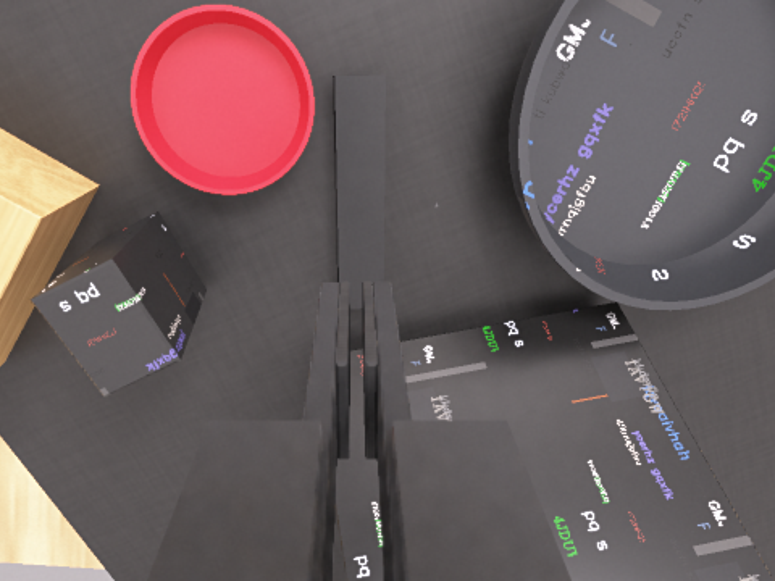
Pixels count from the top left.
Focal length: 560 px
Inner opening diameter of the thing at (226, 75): 5.4 cm
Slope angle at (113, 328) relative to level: 0 degrees
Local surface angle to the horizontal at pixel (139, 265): 90 degrees
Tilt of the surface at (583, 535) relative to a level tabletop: 57 degrees
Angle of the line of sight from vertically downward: 23 degrees
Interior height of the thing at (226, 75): 0.9 cm
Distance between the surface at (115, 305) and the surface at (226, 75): 8.5 cm
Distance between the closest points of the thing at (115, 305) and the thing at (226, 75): 1.7 cm
